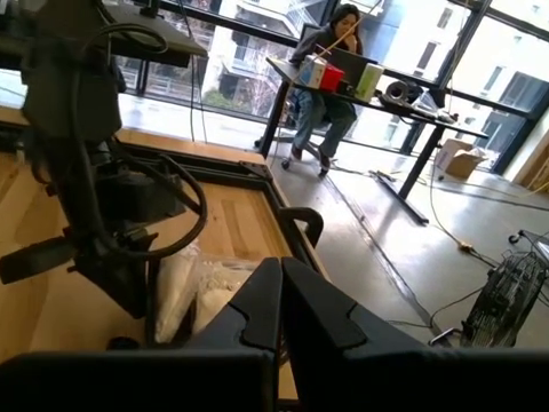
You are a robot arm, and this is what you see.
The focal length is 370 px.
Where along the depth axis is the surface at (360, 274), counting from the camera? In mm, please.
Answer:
2177 mm
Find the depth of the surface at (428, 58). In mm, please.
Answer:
3820 mm
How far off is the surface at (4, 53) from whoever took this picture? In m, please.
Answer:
0.799 m
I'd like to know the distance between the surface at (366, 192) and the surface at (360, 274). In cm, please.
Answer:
127.3 cm
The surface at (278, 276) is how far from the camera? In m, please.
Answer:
0.090 m
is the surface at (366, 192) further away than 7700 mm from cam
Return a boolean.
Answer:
false
